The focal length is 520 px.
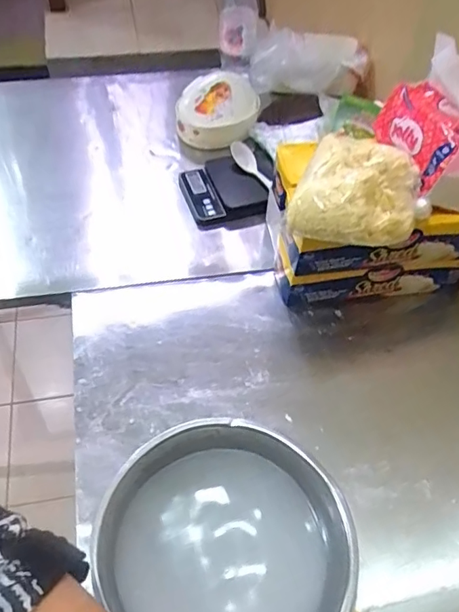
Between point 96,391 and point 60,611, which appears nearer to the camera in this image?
point 60,611

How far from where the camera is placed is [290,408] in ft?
2.279

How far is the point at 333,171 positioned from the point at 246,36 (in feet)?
1.744

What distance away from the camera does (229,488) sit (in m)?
0.601

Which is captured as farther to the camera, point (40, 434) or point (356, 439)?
point (40, 434)

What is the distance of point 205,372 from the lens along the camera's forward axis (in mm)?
720

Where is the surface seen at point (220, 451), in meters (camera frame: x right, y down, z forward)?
(-0.011, 0.171, 0.605)

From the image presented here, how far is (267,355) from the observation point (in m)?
0.747

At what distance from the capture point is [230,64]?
1.109m

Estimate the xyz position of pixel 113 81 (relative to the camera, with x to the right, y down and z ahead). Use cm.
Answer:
(-25.5, -49.2, 119.1)

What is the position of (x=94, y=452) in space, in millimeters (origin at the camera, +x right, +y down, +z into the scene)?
(-168, 182, 640)

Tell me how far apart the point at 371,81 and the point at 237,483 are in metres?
0.931

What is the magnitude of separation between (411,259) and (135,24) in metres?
1.541

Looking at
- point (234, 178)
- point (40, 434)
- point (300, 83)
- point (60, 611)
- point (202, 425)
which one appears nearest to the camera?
point (60, 611)

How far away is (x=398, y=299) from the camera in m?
0.833

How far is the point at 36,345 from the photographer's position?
5.281ft

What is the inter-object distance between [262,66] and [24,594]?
1.032m

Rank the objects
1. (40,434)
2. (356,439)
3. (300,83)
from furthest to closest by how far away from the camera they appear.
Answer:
(40,434), (300,83), (356,439)

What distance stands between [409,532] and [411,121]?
525 mm

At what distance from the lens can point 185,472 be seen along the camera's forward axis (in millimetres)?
602

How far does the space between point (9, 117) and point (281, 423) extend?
2.659ft

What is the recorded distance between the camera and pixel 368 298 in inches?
32.22

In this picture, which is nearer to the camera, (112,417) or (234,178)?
(112,417)
